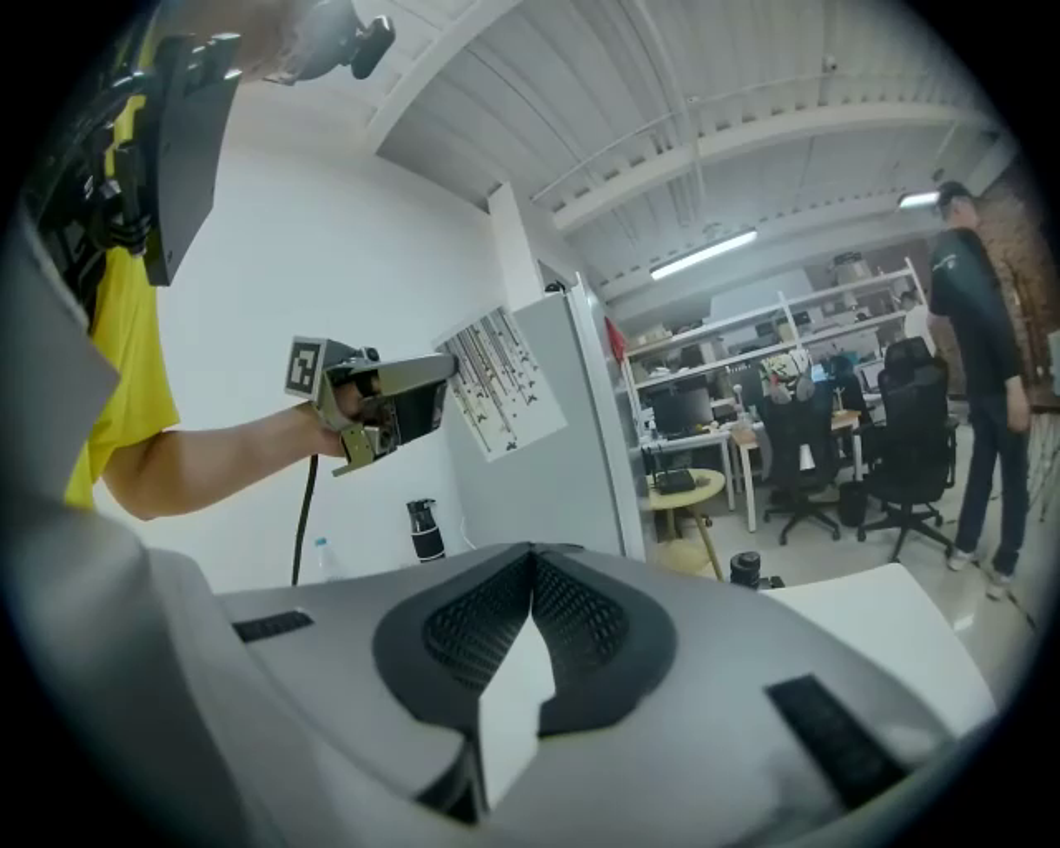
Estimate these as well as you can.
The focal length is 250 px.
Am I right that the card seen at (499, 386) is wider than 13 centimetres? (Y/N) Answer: N
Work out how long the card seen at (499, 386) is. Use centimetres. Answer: 13.0
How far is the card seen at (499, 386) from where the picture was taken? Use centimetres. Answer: 23.7
